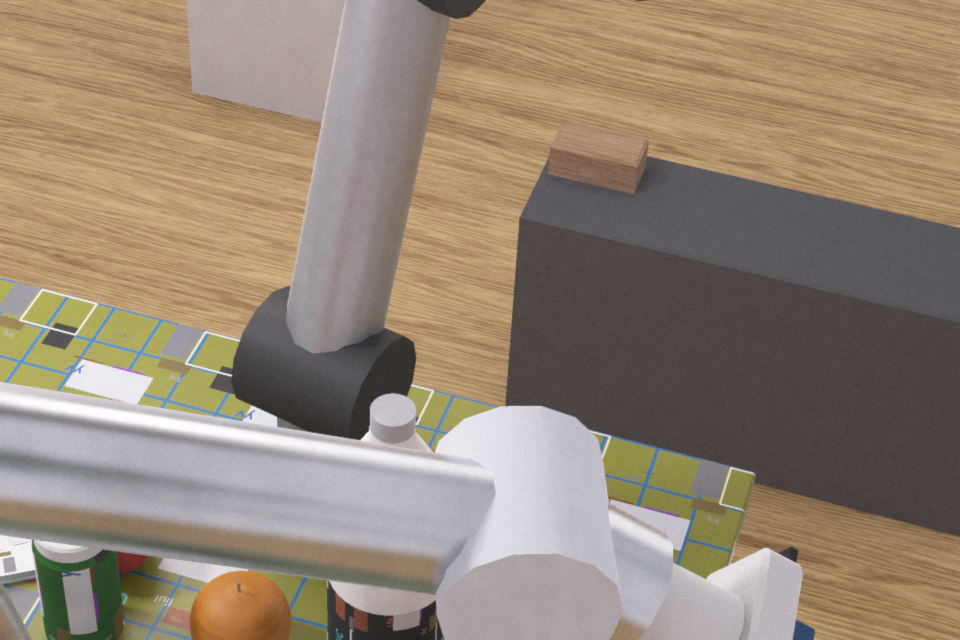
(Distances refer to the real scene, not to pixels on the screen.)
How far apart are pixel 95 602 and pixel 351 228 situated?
1.105 feet

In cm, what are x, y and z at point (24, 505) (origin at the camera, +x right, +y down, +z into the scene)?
(-21.0, 8.5, 92.9)

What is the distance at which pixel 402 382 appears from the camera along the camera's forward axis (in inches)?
61.83

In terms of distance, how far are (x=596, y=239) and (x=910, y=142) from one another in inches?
39.77

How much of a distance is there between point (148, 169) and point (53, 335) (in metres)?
1.523

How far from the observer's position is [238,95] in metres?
3.414

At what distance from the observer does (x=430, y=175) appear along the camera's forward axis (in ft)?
10.864

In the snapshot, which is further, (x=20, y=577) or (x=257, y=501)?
(x=20, y=577)

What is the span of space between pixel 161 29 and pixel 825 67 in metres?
1.180

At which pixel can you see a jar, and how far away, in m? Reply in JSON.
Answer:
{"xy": [78, 591], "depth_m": 1.482}

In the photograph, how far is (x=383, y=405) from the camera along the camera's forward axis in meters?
1.315

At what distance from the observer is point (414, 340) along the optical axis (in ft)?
9.911

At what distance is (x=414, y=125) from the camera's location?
1.451 m

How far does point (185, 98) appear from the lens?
135.24 inches

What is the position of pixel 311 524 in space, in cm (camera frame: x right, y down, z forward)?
(-8.1, 9.8, 96.9)

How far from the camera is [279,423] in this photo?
1.586 m

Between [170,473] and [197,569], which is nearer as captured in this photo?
[170,473]

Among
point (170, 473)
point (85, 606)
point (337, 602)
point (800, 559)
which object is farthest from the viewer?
point (800, 559)
